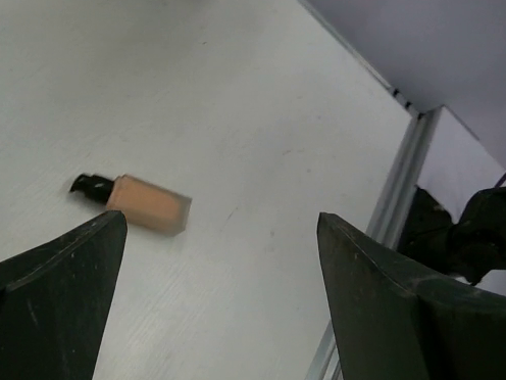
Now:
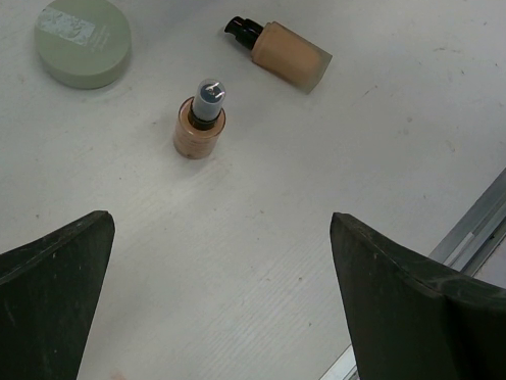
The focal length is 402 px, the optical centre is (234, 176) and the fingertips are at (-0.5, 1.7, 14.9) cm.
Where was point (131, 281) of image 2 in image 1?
out of view
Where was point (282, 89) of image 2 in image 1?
[147, 239]
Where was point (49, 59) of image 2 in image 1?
out of view
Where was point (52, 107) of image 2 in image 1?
out of view
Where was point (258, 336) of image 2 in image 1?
out of view
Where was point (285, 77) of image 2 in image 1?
[147, 225]
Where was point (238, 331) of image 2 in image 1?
out of view
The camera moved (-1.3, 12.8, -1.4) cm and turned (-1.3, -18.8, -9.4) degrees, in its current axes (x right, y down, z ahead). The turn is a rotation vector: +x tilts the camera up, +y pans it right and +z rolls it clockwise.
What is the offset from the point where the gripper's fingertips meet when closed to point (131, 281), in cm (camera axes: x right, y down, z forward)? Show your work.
Match in image 1: out of view, so can't triangulate
Depth by eye ≈ 31.3 cm
Right of the camera = (x - centre x) × depth / focal length = (131 - 234) × 31.3 / 402 = -8.0 cm
Down from the camera = (y - centre y) × depth / focal length = (281 - 176) × 31.3 / 402 = 8.2 cm
Offset = (right, down, depth) - fingertips = (-8.0, 8.2, 31.3) - (-0.5, 1.7, 14.9) = (-7.5, 6.5, 16.4) cm
Between the fingers? no
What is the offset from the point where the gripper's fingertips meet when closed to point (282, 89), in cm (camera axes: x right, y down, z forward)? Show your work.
Match in image 1: (147, 239)
Lens distortion: small
Without the rotation = (147, 239) rotated by (1.3, 18.8, 9.4) degrees = (272, 225)
Shift in y = 225 - 89 = 136 px
Pixels from centre = 225 - 176 = 49 px
Depth = (focal length × move down - pixels from centre × move ahead) / shift = (402 × 12.8 - 49 × (-1.4)) / 136 = (5145.6 - (-68.6)) / 136 = 5214.2 / 136 = 38.3 cm
Right of the camera = (x - centre x) × depth / focal length = (282 - 234) × 38.3 / 402 = 4.6 cm
Down from the camera = (y - centre y) × depth / focal length = (89 - 176) × 38.3 / 402 = -8.3 cm
Offset = (right, down, depth) - fingertips = (4.6, -8.3, 38.3) - (-0.5, 1.7, 14.9) = (5.1, -10.0, 23.4) cm
Between the fingers? no
